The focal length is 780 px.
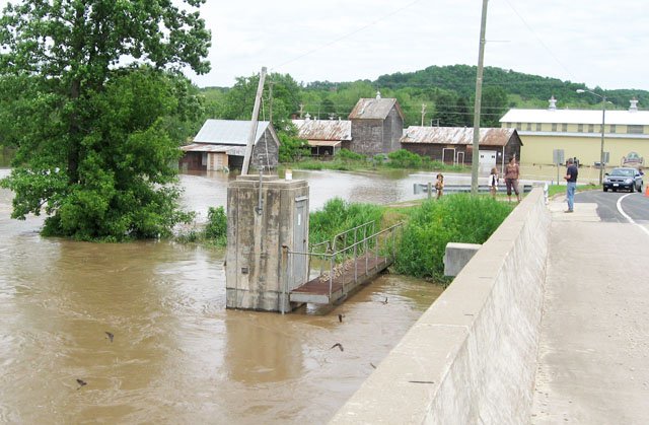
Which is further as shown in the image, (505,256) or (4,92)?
(4,92)

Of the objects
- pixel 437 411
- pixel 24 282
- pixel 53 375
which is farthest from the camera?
pixel 24 282

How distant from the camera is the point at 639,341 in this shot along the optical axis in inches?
373

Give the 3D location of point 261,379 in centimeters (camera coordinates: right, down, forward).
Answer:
(-103, 273, 1266)

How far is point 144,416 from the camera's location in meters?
10.8

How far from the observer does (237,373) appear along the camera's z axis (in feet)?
42.3

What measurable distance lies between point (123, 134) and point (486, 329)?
22775 mm

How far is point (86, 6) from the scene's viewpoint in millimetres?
26734

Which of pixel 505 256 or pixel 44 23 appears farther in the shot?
pixel 44 23

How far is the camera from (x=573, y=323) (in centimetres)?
1045

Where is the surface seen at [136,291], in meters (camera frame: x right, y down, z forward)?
(-4.65, 1.95, 19.20)

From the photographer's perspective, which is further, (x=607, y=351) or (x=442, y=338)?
(x=607, y=351)

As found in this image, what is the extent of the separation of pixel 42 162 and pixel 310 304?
13.9 m

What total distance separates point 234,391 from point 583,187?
44456 millimetres

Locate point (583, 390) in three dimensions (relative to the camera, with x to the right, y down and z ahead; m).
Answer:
(2.58, 1.77, 7.75)

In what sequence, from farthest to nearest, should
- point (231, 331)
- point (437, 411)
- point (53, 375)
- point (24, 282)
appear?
point (24, 282)
point (231, 331)
point (53, 375)
point (437, 411)

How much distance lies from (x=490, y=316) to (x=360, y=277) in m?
12.7

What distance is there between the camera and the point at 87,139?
26.8 metres

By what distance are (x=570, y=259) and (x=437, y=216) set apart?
566cm

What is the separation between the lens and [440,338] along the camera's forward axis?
4.98 m

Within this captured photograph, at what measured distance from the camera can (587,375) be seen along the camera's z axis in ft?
26.9

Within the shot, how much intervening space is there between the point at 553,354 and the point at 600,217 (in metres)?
18.3

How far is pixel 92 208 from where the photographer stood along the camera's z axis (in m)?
26.2
